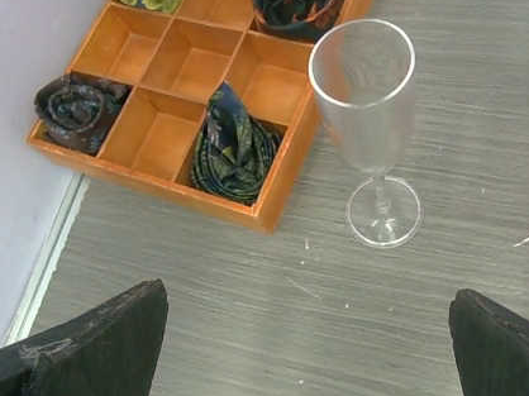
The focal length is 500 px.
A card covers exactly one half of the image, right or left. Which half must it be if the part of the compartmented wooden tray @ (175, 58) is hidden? left
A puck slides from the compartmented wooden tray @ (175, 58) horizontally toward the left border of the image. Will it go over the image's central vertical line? no
